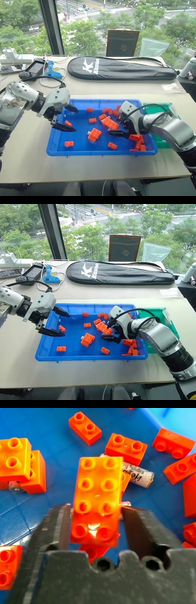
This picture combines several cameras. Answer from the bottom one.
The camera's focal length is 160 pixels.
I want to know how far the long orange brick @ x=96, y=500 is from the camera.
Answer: Approximately 0.111m
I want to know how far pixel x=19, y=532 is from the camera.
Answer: Approximately 0.127m
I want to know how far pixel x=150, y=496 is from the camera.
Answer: Approximately 0.139m
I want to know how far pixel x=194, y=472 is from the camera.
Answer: Approximately 0.137m
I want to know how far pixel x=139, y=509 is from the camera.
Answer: Approximately 0.100m
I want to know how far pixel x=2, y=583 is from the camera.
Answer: Approximately 0.105m
